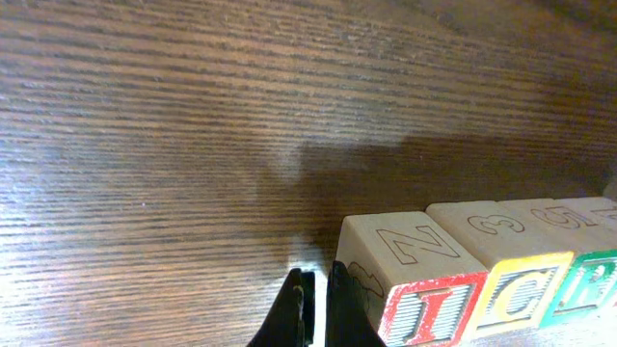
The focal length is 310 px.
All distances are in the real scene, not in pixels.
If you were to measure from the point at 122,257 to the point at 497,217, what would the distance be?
0.114m

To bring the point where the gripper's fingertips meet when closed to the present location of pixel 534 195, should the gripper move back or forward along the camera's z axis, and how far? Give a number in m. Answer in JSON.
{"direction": "forward", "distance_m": 0.025}

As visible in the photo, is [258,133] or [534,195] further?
[534,195]

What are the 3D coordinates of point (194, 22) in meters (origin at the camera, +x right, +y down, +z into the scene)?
(-0.024, -0.032, 0.066)

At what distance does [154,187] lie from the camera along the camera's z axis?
0.078 m

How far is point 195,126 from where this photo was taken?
0.245 ft

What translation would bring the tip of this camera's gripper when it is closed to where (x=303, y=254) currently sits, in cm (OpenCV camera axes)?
(-0.1, -0.8, 0.5)

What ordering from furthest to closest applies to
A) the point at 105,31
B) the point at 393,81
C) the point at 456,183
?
1. the point at 456,183
2. the point at 393,81
3. the point at 105,31

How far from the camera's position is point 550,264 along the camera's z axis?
88 mm

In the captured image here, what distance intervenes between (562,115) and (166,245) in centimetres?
13.4

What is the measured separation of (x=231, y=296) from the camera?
0.326 feet

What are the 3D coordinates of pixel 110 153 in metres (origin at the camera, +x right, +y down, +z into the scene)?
(-0.046, -0.005, 0.072)

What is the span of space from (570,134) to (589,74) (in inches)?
0.82

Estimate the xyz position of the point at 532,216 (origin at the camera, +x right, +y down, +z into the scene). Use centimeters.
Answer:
(7.6, 1.4, 10.6)

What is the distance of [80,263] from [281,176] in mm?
57

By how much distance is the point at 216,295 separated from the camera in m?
0.098

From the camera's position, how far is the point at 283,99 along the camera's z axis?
0.256 ft

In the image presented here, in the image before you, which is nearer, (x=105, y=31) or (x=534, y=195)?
(x=105, y=31)

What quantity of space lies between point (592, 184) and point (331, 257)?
0.114 metres

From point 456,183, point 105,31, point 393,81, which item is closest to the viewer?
point 105,31

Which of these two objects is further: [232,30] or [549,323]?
[549,323]

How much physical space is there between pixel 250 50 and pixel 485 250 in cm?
8.0

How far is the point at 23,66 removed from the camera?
61 mm

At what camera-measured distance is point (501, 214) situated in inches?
4.12

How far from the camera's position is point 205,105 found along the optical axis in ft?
0.241

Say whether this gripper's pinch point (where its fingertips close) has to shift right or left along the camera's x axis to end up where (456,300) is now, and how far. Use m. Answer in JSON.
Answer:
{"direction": "right", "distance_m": 0.039}

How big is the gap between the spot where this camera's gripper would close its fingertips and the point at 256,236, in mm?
21
